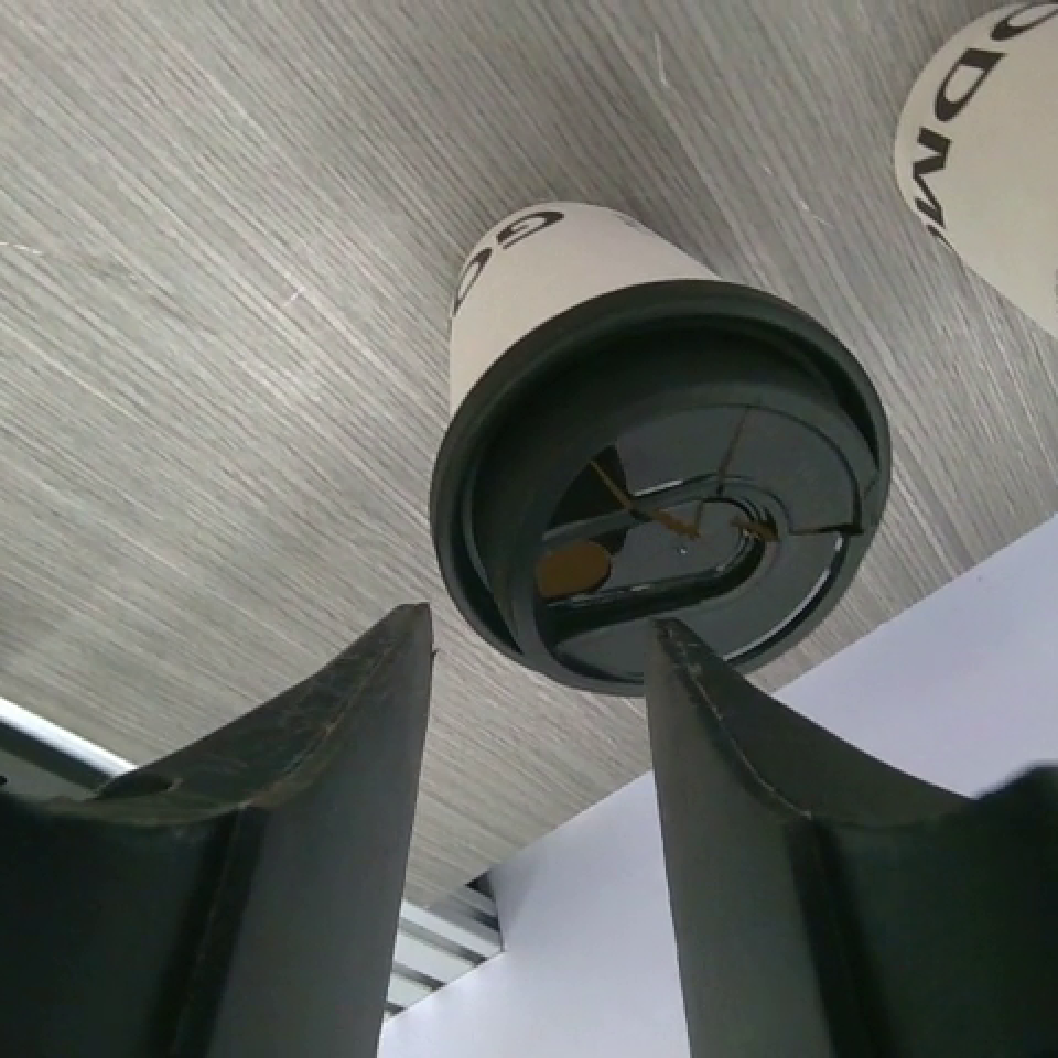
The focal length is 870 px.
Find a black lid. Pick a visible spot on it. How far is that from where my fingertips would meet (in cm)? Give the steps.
Where the fingertips would meet: at (533, 632), depth: about 14.9 cm
Black lid: at (671, 452), depth: about 14.6 cm
Forward = object depth - fingertip depth = 14.6 - 14.9 = -0.3 cm
Right of the fingertips: about 2.3 cm
Down from the fingertips: about -3.1 cm
Distance = sqrt(forward^2 + right^2 + down^2) = sqrt((-0.3)^2 + 2.3^2 + (-3.1)^2) = 3.9 cm
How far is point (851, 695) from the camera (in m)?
0.41
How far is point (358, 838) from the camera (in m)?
0.09
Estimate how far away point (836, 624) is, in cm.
36.0
